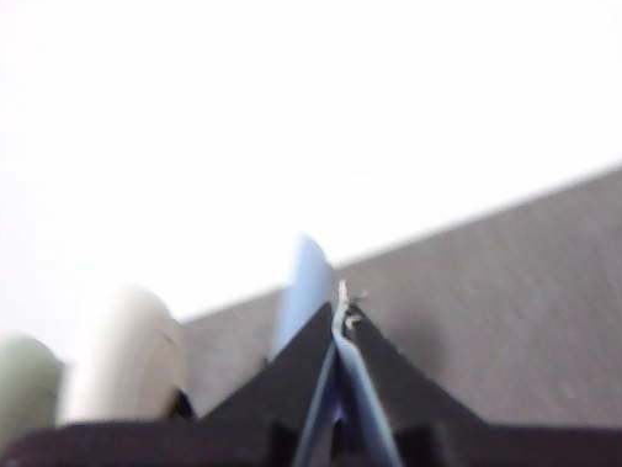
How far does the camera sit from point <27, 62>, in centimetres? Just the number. 77.7
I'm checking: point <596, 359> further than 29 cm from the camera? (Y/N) Y
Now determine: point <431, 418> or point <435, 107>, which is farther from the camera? point <435, 107>
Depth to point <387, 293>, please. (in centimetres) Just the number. 69.9
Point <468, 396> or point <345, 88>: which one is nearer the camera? point <468, 396>
